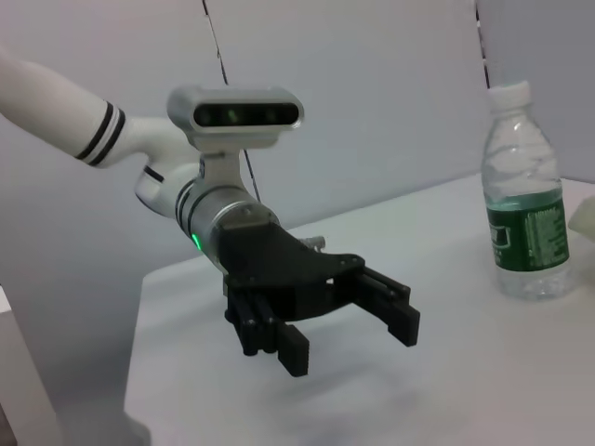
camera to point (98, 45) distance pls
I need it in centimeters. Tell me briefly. About 77.8 centimeters.
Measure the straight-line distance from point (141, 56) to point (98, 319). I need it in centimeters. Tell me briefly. I get 40.0 centimeters.
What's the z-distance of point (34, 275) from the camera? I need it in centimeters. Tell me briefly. Somewhere near 83.5 centimeters.
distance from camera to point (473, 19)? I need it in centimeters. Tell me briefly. About 89.4 centimeters from the camera.
